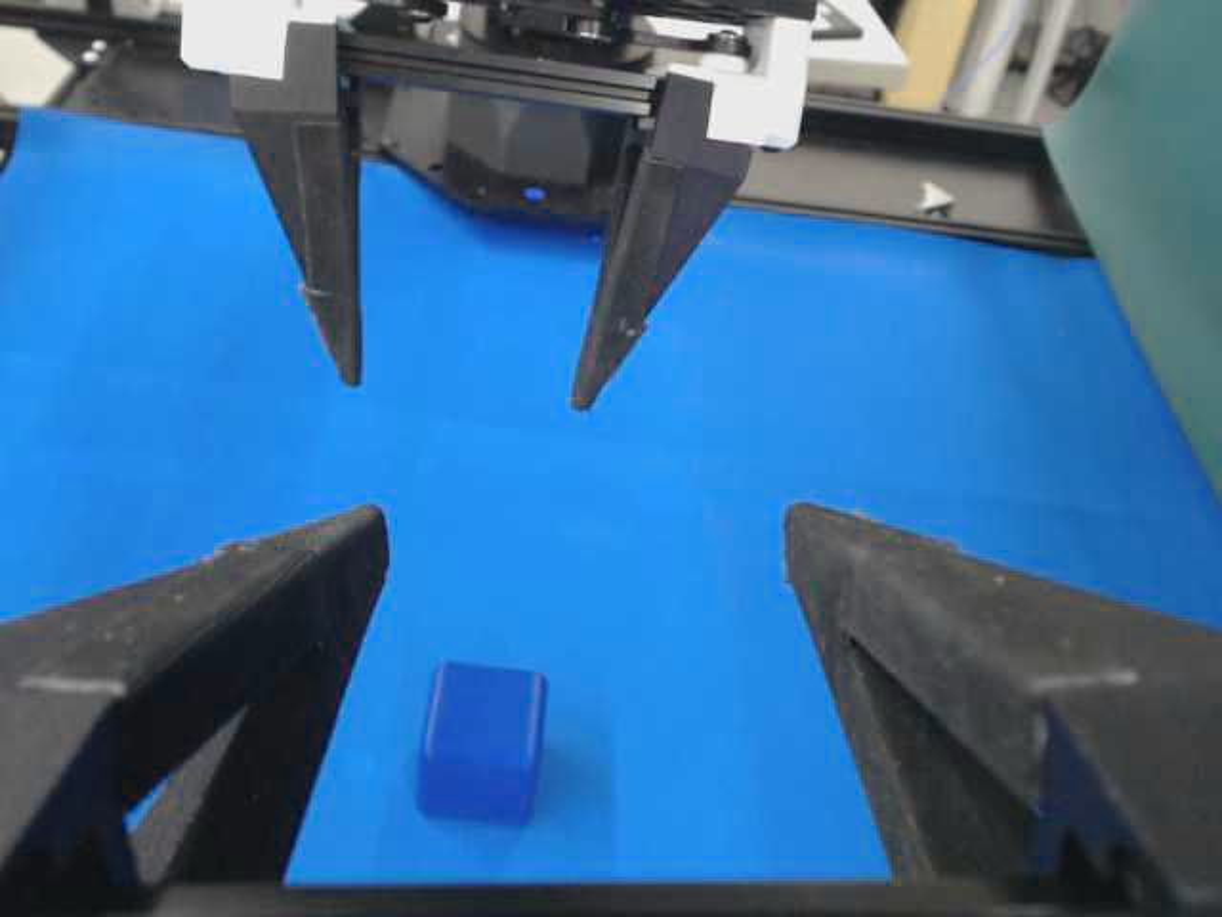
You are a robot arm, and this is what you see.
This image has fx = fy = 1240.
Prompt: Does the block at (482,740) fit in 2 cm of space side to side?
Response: no

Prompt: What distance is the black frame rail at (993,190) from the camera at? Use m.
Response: 0.859 m

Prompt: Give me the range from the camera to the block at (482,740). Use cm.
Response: 40.5 cm

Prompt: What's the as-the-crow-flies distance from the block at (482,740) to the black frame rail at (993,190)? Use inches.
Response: 24.4 in

